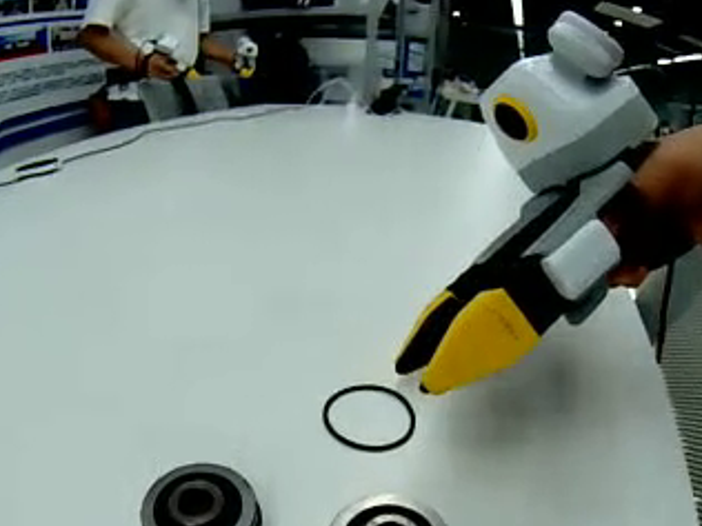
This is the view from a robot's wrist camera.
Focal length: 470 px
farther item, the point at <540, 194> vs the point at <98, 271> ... point at <98, 271>
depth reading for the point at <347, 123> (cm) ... 122.8
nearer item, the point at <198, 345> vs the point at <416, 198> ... point at <198, 345>
